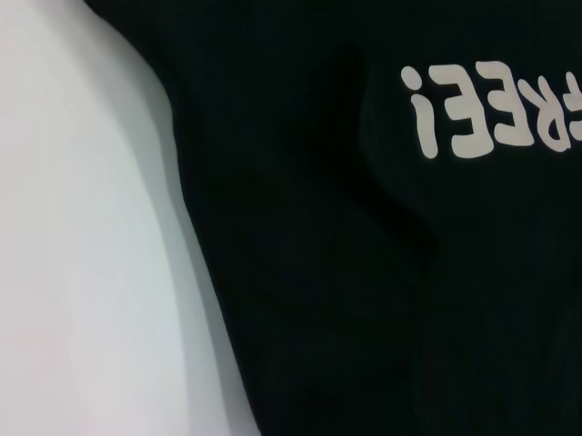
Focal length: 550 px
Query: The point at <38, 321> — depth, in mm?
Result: 171 millimeters
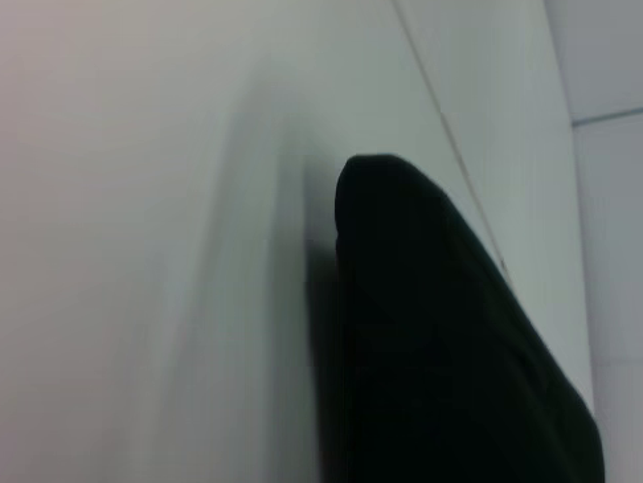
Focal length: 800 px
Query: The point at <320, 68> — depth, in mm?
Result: 264 millimeters
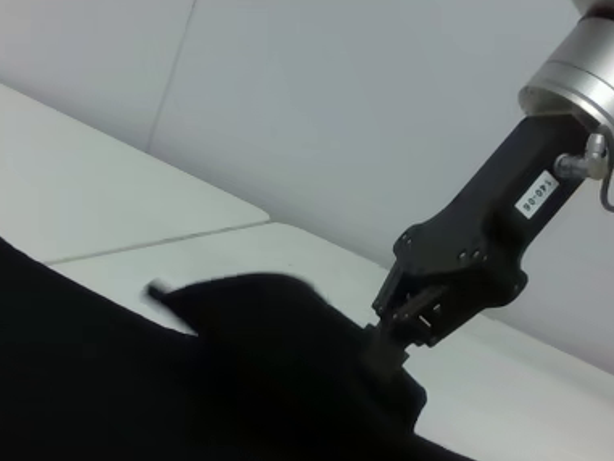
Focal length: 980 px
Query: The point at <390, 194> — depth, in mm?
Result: 893 millimeters
